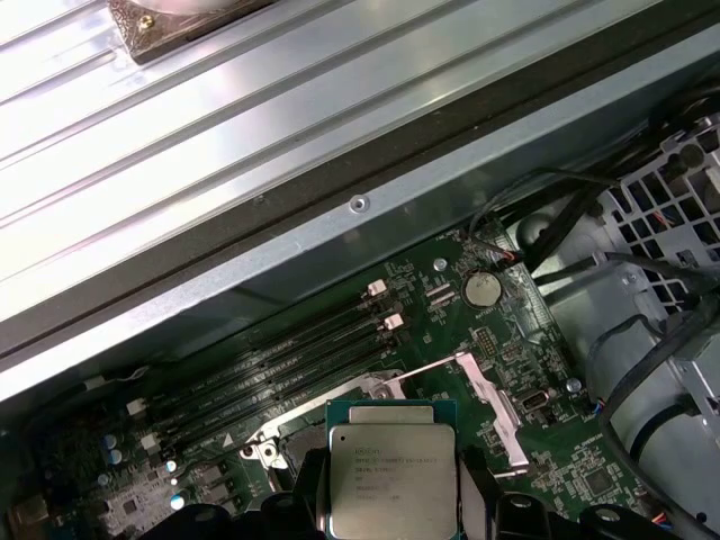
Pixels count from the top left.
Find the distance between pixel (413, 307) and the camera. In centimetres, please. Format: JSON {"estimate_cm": 25.8}
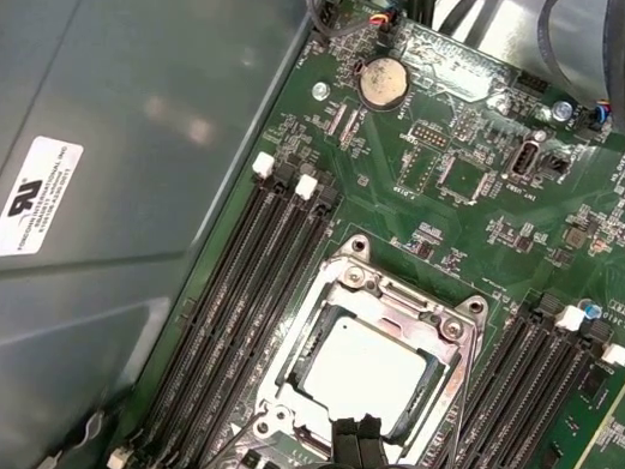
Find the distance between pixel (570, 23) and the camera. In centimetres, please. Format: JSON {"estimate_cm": 20.2}
